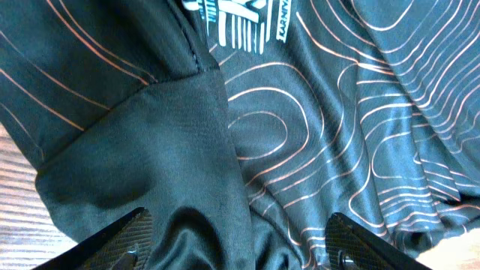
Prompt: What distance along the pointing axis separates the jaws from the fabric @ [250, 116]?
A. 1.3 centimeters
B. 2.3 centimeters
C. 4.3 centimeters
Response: C

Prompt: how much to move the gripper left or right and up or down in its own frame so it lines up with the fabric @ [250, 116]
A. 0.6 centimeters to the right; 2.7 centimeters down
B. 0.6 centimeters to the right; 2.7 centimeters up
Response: B

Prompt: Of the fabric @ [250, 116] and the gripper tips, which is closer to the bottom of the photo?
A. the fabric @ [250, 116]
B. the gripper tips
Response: B

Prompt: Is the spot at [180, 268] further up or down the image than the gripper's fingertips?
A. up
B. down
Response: B

